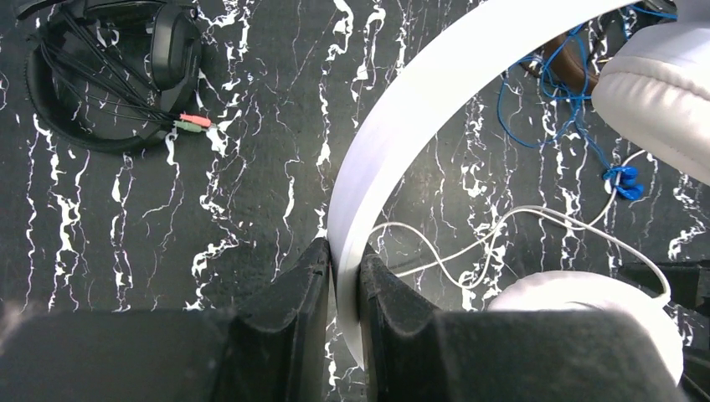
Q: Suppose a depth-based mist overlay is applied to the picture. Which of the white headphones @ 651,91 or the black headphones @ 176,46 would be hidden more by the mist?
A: The black headphones.
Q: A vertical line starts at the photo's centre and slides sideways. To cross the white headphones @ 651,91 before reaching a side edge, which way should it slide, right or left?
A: Right.
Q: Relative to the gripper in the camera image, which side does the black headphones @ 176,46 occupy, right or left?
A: Left.
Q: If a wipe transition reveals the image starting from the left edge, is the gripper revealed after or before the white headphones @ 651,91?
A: Before.
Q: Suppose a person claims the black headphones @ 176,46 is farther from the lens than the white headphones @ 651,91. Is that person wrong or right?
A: Right.
